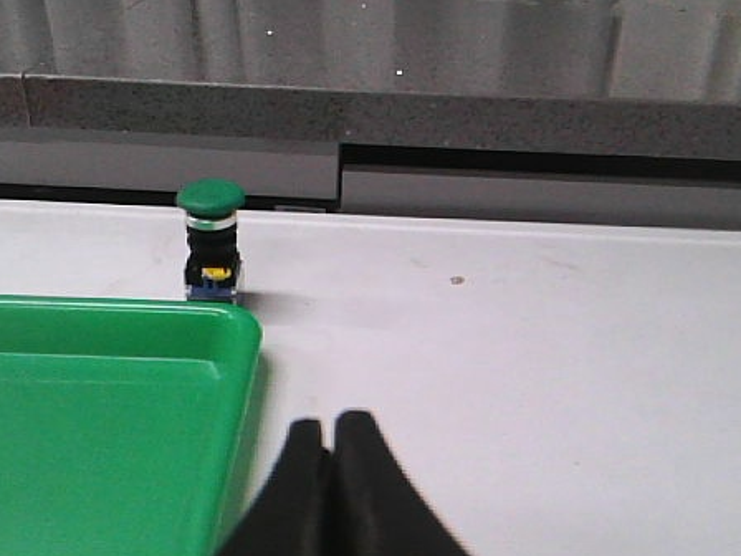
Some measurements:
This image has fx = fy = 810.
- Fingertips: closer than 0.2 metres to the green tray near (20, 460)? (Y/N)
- N
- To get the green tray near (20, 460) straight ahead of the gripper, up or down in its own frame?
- down
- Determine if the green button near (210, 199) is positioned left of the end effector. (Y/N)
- Y
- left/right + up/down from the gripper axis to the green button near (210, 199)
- 0.068 metres left, 0.056 metres down
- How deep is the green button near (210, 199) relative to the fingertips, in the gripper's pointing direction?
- 0.329 metres
